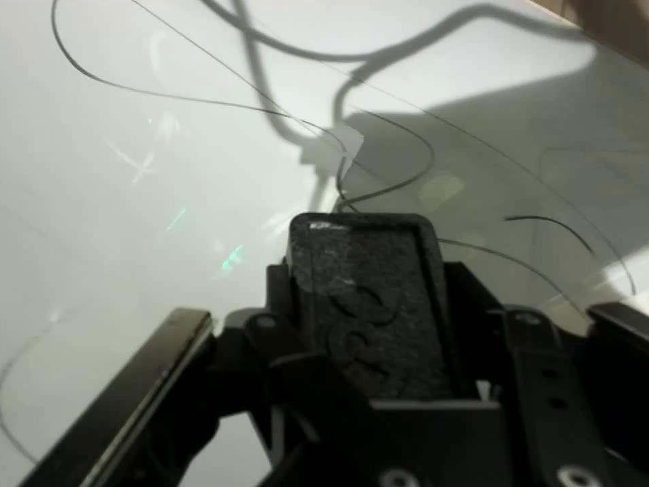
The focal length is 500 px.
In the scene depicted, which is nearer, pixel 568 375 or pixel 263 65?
pixel 568 375

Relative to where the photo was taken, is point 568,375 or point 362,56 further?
point 362,56

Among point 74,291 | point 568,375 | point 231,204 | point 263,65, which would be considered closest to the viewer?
point 568,375

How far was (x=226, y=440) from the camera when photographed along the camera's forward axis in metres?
0.199

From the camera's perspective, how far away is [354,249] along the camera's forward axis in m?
0.159

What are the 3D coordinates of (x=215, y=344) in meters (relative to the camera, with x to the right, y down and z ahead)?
(-0.026, 0.024, 0.116)

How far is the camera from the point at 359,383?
13.4 cm

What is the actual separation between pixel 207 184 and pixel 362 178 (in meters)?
0.097

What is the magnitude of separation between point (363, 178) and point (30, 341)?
0.202 meters

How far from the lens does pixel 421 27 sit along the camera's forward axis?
0.448 m

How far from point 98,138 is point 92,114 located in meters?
0.019

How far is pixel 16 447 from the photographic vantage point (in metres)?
0.172

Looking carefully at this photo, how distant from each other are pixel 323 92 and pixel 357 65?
5.2cm

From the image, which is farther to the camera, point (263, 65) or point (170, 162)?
point (263, 65)

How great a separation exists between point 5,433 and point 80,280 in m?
0.067

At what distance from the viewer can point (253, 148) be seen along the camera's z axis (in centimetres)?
29.5

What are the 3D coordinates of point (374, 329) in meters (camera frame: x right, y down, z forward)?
(0.014, 0.025, 0.144)

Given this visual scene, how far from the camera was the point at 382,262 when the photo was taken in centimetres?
15.8

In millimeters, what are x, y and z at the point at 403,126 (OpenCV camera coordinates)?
(55, -83, 355)

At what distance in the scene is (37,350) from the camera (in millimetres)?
191

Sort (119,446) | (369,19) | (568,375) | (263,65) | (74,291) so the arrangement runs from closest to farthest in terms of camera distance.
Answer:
1. (119,446)
2. (568,375)
3. (74,291)
4. (263,65)
5. (369,19)

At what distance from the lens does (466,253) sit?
30.4 cm
